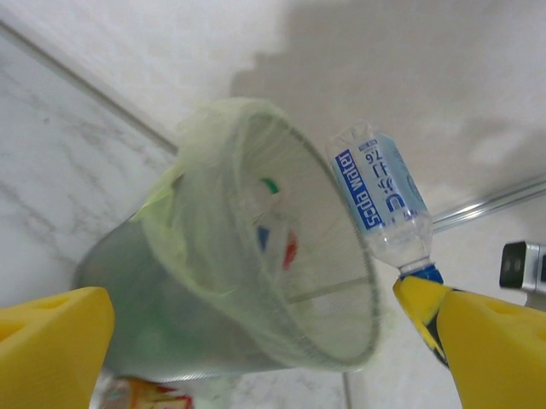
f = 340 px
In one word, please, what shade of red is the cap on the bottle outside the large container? Blue
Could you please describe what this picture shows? A gripper with yellow fingers is near a clear plastic bottle beside a bin lined with a pale plastic bag, which already has some items inside.
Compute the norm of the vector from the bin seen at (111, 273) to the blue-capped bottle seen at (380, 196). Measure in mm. Approx. 276 mm.
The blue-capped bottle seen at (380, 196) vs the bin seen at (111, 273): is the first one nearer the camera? Yes.
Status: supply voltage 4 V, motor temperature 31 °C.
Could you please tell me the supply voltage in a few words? 4 V
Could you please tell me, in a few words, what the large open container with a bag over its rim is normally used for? Collecting rubbish
